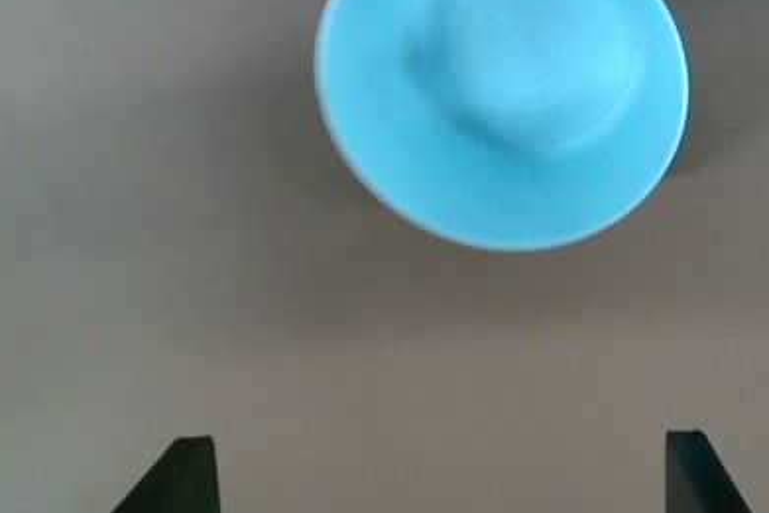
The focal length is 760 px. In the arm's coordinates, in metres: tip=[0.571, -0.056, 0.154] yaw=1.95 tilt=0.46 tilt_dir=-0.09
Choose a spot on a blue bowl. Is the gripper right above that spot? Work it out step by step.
Blue bowl: pixel (502, 77)
Going straight down, the gripper lands at: (548, 123)
Gap right in the picture ≈ -0.019 m
Gap up in the picture ≈ 0.018 m
Picture right, in the arm's axes = (cos(yaw), sin(yaw)) = (cos(1.95), sin(1.95)) = (-0.370, 0.929)
Picture up, in the arm's axes = (-sin(yaw), cos(yaw)) = (-0.929, -0.370)
Move = gap right * picture right + gap up * picture up = -0.019 * (-0.370, 0.929) + 0.018 * (-0.929, -0.370) = (-0.010, -0.024) m
Goal = tip + move = (0.571, -0.056) + (-0.010, -0.024) = (0.561, -0.080) m
Distance to move = sqrt((-0.010)^2 + (-0.024)^2) = 0.026 m
Lined up (within 0.02 m)? 0.026 >= 0.02, so no
